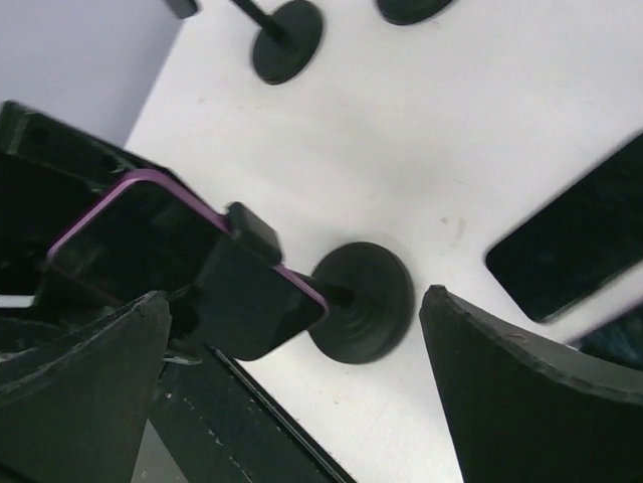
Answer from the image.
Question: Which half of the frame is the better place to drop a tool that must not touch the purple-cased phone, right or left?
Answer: right

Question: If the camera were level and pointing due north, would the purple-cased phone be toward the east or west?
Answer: west

